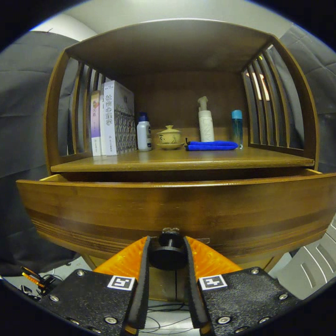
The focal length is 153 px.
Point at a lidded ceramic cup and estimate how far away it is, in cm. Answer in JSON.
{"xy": [169, 138], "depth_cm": 43.1}
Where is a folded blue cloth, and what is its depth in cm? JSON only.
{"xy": [212, 146], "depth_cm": 38.0}
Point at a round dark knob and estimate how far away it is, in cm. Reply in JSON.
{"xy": [168, 253], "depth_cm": 11.6}
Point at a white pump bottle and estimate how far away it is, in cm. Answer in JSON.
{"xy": [205, 121], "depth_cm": 44.1}
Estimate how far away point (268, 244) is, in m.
0.143
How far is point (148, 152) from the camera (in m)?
0.426
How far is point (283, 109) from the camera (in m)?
0.245
